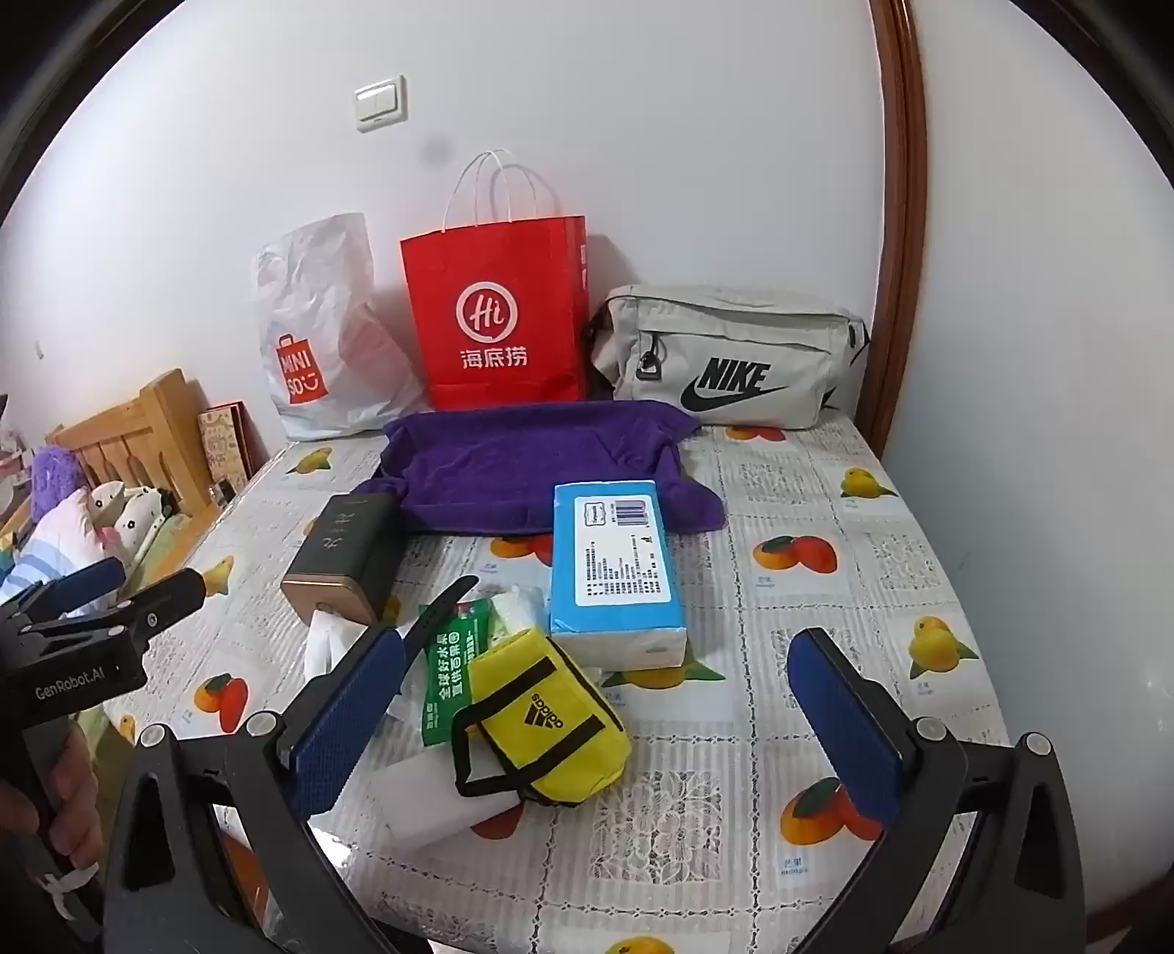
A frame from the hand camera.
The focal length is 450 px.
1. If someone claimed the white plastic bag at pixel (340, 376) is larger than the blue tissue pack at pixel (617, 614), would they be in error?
No.
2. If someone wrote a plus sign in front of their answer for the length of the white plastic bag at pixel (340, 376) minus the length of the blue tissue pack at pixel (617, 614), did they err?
No.
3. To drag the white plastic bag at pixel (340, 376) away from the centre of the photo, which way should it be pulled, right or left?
Left.
